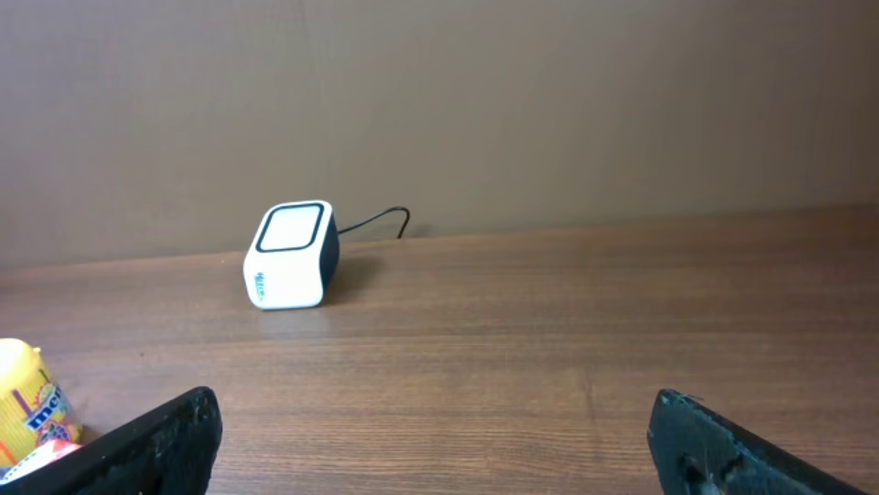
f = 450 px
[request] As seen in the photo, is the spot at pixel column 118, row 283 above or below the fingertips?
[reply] Above.
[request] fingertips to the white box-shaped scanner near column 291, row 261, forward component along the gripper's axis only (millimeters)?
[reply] 363 mm.
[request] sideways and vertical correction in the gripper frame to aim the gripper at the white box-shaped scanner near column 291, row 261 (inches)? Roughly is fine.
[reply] Left by 6 in, then down by 6 in.
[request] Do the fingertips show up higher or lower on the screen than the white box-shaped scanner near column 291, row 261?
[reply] Lower.
